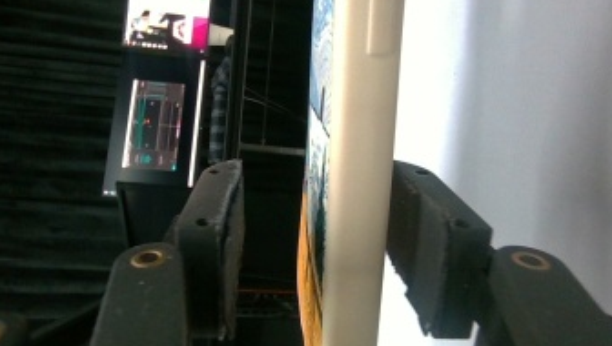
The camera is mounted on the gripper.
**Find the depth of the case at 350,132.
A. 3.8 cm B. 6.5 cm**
B. 6.5 cm

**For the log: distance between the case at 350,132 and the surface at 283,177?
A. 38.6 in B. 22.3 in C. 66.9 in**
C. 66.9 in

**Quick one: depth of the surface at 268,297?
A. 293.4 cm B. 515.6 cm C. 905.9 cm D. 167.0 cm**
D. 167.0 cm

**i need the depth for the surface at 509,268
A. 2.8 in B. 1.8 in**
A. 2.8 in

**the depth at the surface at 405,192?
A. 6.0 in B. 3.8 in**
B. 3.8 in

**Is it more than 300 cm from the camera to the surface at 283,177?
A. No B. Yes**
A. No

